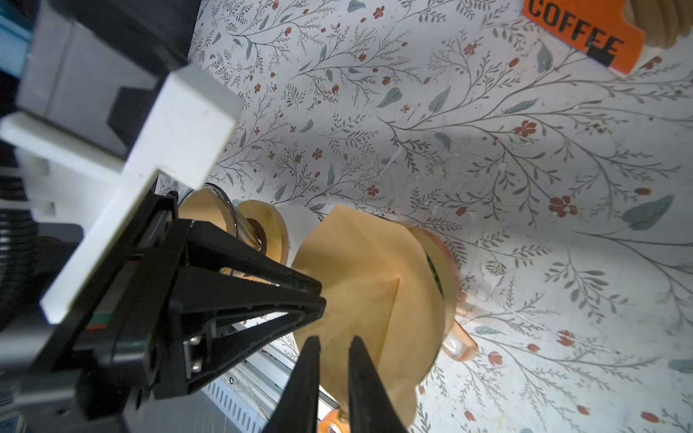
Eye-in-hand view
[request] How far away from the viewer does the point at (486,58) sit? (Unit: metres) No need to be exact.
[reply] 0.26 m
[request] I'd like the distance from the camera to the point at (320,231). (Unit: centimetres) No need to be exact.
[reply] 15 cm
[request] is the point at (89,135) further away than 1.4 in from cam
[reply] yes
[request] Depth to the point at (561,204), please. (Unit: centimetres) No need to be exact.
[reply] 22 cm
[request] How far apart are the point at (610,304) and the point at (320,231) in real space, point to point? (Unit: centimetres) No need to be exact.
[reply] 24 cm
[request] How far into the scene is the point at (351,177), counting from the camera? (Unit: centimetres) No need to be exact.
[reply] 33 cm
